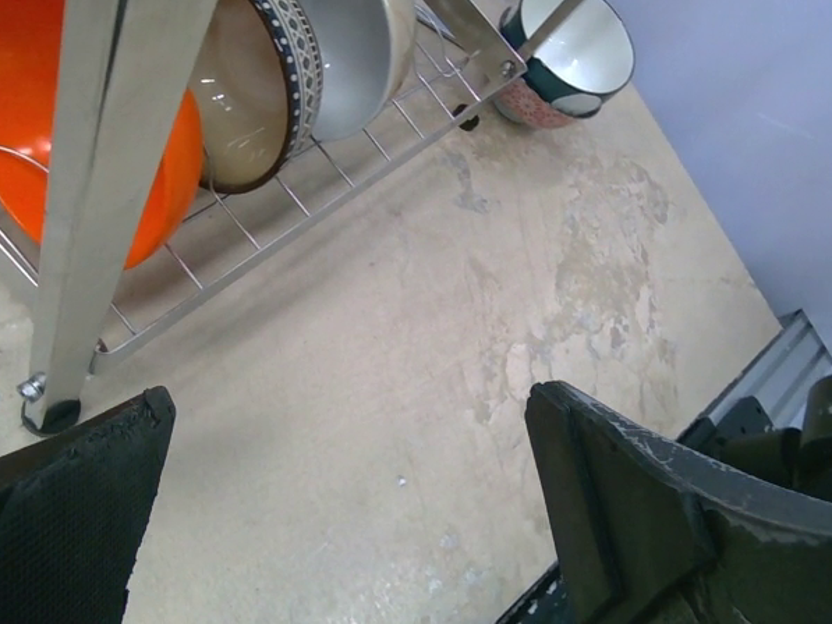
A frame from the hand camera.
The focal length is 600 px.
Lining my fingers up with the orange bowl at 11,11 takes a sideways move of 13.5 cm left.
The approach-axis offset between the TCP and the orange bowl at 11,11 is 14.7 cm.
